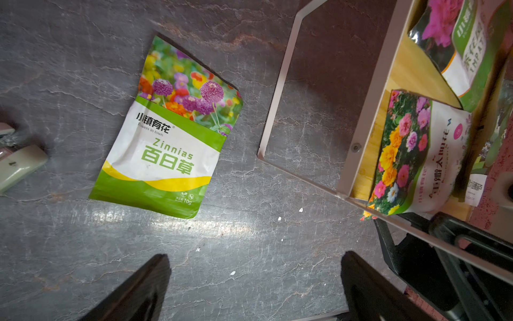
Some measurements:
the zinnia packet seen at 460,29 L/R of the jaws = right
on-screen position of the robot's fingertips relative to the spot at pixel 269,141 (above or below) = below
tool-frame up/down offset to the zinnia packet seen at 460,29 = up 11.0 cm
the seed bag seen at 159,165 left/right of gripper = left
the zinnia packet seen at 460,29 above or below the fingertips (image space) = above
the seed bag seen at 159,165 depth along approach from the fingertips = 12.8 cm
